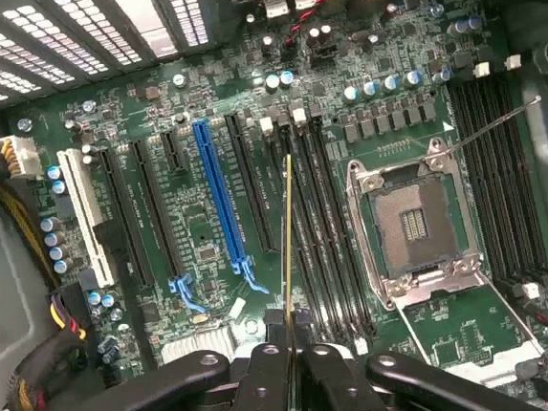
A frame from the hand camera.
1. Of the green motherboard @ column 198, row 259 and the point at column 445, row 407, which is a longer way from the camera? Answer in a sentence.
I'd go with the green motherboard @ column 198, row 259.
2. Of the empty processor socket @ column 413, row 227 and the point at column 305, row 345, which is a longer way from the camera? Answer in a sentence.
I'd go with the empty processor socket @ column 413, row 227.
3. Report the depth value at the point at column 154, row 54. I need it in centimetres. Tell me briefly.
Around 21.8 cm.
4. depth of the point at column 136, row 341
I need it in centimetres. Tell me briefly.
Maybe 23.7 cm.
5. How far into the scene is the point at column 395, row 129, counting from the camera (centimetres)? Answer in a sentence.
That's 24.3 cm.
6. Can you tell how far the point at column 479, row 36 is from the camera (centimetres)? Tell me briefly.
24.5 cm.
7. Estimate depth: the point at column 474, row 32. I need it in centimetres. Answer in a sentence.
The point at column 474, row 32 sits about 24.4 cm away.
